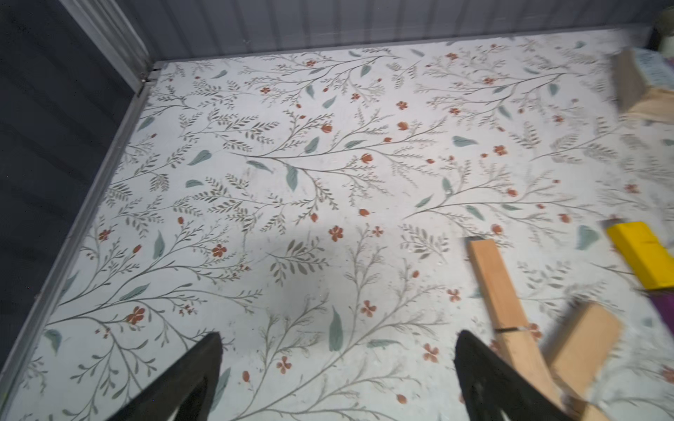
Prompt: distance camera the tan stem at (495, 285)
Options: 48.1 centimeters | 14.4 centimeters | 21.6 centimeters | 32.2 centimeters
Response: 21.6 centimeters

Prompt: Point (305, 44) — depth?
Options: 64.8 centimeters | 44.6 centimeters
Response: 44.6 centimeters

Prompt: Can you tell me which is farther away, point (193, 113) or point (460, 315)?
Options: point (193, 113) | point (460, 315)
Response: point (193, 113)

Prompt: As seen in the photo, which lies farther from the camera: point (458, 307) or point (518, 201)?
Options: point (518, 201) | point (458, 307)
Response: point (518, 201)

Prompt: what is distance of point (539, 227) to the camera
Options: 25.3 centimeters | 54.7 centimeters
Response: 25.3 centimeters

